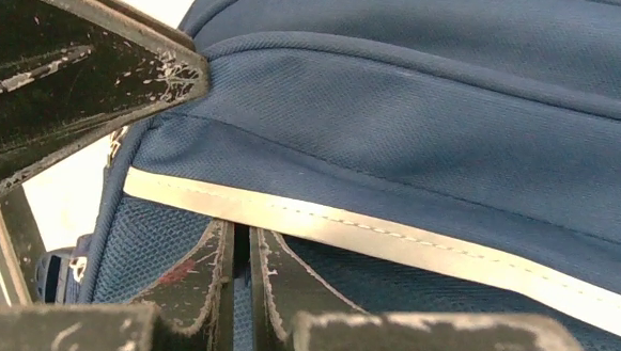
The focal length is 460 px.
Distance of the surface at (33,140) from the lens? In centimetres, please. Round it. 11
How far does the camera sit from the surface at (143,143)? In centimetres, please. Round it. 14
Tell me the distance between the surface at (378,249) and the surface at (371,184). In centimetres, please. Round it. 2
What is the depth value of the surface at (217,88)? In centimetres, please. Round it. 14
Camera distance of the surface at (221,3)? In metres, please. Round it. 0.16
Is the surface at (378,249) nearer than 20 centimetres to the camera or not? Yes.
